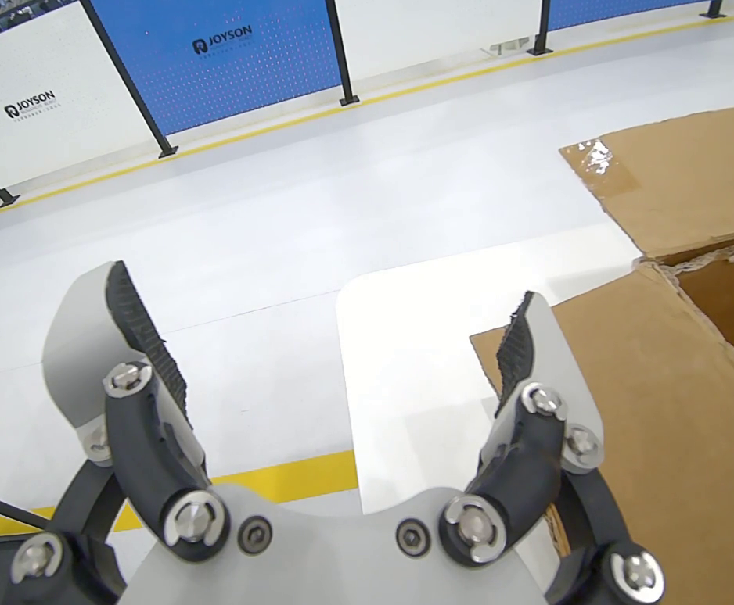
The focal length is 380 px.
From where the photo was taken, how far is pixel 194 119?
255.3 centimetres

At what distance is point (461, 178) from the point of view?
1.88 m

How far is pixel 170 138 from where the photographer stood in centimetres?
263.2

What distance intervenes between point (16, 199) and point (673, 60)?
4.87 meters

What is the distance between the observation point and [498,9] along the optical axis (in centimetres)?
244.3

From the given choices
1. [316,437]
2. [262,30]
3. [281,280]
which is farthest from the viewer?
[262,30]

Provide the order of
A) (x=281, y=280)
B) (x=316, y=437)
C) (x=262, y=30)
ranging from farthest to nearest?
1. (x=262, y=30)
2. (x=281, y=280)
3. (x=316, y=437)

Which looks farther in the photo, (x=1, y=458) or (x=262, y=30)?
(x=262, y=30)

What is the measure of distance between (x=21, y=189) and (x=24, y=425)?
95.10 inches

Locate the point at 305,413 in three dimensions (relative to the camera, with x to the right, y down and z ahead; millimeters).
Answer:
(-196, 355, 1207)

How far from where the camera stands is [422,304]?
0.46 metres

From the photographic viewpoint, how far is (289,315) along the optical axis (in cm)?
146.7

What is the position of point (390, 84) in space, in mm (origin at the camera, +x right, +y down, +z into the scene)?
(183, -1668, 2775)

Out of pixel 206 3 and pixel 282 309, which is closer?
pixel 282 309

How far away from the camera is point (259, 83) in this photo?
2475mm

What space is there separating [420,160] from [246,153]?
1211 millimetres

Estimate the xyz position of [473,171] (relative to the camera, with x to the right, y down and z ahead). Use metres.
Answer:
(0.532, -0.658, 1.893)

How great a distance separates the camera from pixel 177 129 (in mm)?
2574

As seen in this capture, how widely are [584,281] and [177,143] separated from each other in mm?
3043

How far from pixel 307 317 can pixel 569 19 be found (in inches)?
114.04

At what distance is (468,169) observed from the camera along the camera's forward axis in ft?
6.29

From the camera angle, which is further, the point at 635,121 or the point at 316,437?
the point at 635,121

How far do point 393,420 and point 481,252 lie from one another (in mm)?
252
